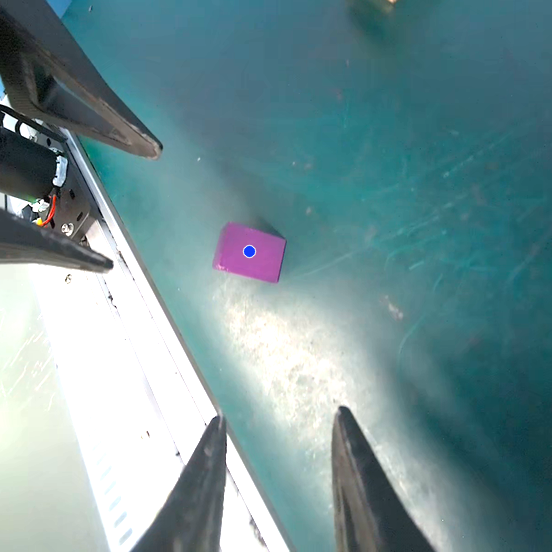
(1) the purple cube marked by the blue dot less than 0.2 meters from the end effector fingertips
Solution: Yes
